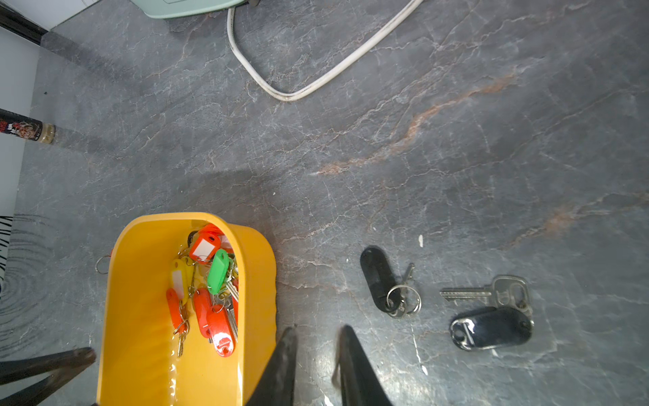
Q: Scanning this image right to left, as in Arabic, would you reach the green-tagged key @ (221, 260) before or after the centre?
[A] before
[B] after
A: [B] after
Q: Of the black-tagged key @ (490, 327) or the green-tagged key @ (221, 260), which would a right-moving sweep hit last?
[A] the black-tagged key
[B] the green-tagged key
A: [A] the black-tagged key
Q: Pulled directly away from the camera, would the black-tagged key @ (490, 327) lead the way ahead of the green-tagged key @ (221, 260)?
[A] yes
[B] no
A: [B] no
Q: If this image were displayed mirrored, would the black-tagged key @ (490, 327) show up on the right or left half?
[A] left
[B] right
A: [A] left
